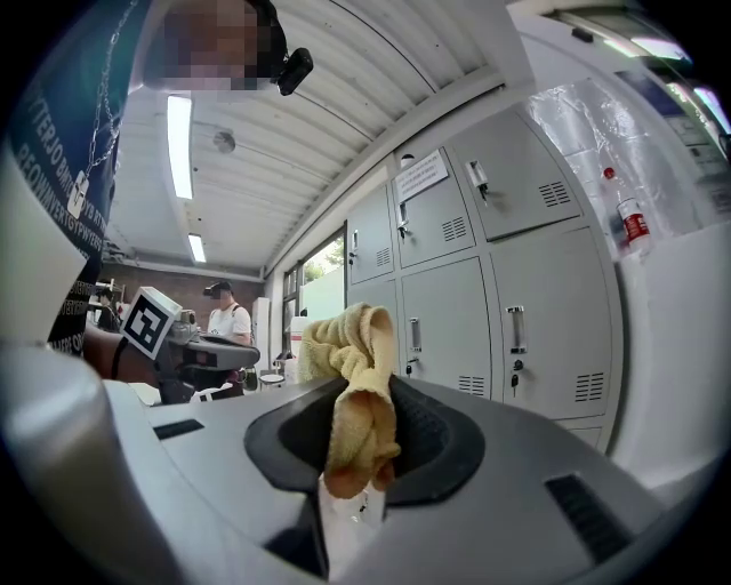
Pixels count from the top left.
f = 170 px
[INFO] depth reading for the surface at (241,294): 425.1 centimetres
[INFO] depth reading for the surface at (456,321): 44.4 centimetres
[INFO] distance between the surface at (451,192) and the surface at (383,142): 131.3 centimetres
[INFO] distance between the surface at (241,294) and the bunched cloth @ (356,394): 547.4 centimetres
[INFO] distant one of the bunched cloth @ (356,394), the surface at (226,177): the surface at (226,177)
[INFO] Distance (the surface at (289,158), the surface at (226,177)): 88.9 centimetres
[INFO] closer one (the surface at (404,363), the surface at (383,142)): the surface at (404,363)
